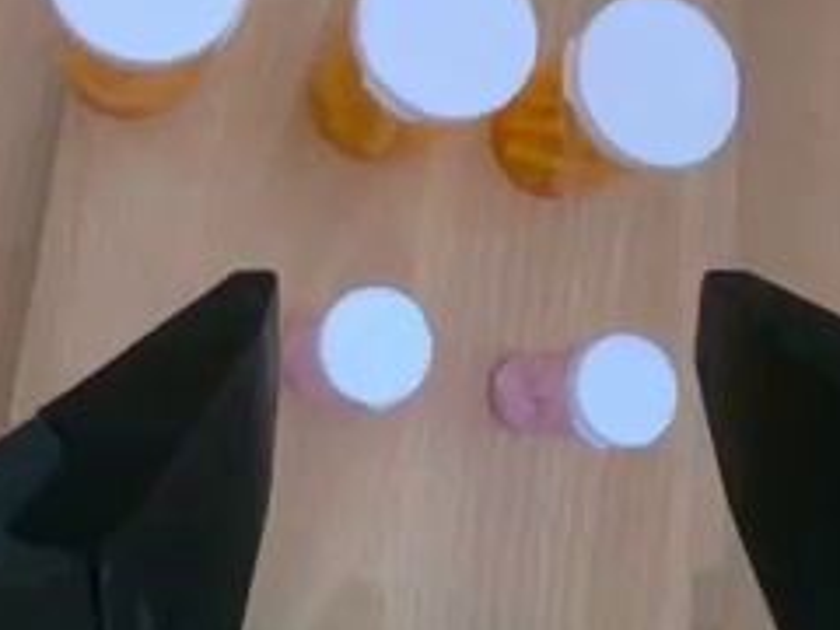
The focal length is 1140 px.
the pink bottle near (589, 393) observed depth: 27 cm.
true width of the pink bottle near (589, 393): 2 cm.
